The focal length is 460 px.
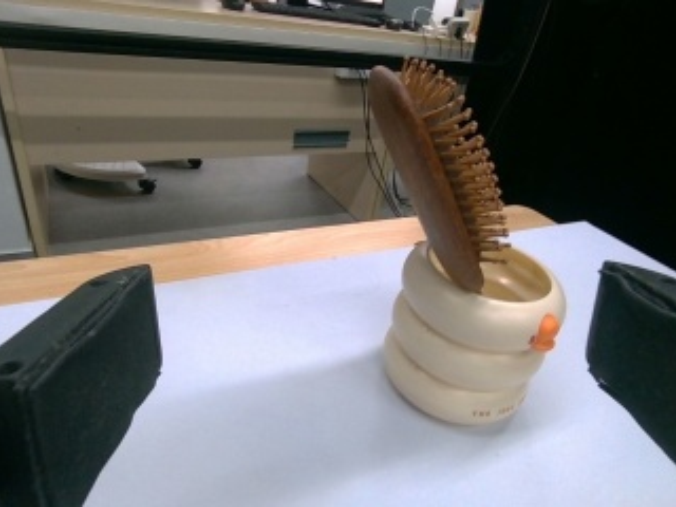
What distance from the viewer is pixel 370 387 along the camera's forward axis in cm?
32.2

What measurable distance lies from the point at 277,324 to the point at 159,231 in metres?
1.400

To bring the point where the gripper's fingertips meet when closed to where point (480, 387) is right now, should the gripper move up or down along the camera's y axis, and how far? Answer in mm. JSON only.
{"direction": "down", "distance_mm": 74}

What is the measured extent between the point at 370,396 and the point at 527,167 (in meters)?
1.424

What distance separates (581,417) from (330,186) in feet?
5.992

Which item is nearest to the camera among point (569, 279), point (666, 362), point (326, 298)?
point (666, 362)

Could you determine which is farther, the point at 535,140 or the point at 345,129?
the point at 345,129

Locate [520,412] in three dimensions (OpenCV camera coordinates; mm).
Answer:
(128, 112, 324)

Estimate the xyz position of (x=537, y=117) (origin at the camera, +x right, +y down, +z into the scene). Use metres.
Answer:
(0.624, -0.427, 1.447)

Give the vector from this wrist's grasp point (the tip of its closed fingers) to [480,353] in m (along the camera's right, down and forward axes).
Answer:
(0.077, 0.052, 0.159)

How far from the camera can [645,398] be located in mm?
79

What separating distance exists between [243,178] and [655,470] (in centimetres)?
198.2

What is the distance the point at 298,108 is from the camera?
1492 millimetres

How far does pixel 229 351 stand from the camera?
33.1 centimetres

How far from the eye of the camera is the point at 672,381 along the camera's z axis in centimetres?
7.4

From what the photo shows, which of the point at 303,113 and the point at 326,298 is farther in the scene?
the point at 303,113

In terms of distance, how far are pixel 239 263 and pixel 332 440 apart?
229 mm

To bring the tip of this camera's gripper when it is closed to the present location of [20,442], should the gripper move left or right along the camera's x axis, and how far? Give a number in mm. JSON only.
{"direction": "left", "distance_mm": 46}

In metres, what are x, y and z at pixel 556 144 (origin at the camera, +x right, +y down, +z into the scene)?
(0.728, -0.363, 1.541)

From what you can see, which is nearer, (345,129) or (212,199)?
(345,129)

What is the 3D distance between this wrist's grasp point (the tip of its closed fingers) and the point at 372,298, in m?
0.304

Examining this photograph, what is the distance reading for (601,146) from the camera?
1.409 metres

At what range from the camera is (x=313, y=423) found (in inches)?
11.38

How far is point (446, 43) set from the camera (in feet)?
5.177

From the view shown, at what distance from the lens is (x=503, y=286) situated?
12.33 inches

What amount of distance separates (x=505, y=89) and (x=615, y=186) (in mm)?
437

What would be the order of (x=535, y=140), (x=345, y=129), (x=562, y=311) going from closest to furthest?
(x=562, y=311), (x=535, y=140), (x=345, y=129)
